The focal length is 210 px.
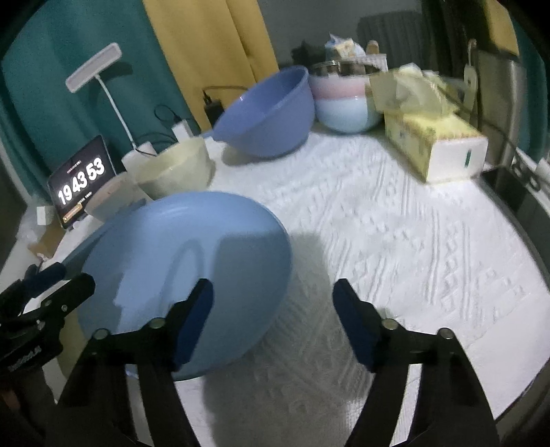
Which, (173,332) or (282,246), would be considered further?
(282,246)

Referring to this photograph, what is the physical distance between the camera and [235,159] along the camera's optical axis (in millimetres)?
344

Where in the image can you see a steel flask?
(508, 89)

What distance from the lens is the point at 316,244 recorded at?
17.1 centimetres

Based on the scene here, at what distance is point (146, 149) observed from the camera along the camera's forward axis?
0.417m

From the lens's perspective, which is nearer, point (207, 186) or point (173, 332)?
point (173, 332)

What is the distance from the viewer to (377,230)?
0.160m

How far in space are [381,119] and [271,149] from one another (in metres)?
0.175

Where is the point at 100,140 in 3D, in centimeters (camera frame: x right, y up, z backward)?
(-46.3, 22.7, -39.7)

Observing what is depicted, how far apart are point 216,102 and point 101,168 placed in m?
0.353

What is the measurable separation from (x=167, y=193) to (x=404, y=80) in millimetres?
319

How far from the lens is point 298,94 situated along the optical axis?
0.205 meters

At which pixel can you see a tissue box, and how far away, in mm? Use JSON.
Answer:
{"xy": [437, 144], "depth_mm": 140}

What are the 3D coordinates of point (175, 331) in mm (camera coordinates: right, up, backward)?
(-36, -40, -66)

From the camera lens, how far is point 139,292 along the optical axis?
0.161m

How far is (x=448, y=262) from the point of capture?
116 millimetres

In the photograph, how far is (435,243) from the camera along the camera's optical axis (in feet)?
0.428

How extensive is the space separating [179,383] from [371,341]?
0.454ft

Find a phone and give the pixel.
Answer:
(508,192)

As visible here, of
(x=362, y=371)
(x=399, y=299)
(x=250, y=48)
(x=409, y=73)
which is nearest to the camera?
(x=362, y=371)
